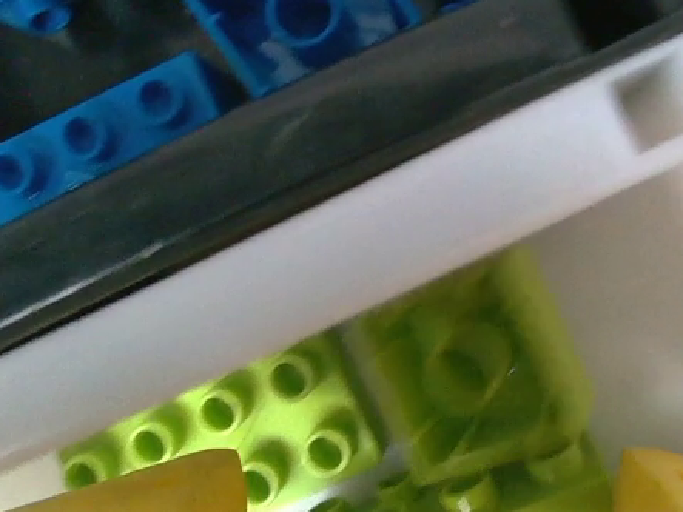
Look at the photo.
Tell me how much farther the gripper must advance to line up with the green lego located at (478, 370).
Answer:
Still 2.1 cm.
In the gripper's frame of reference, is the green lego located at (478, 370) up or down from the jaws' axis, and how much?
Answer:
0.5 cm up in the wrist view.
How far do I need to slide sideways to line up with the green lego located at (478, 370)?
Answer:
About 0.9 cm to the right.
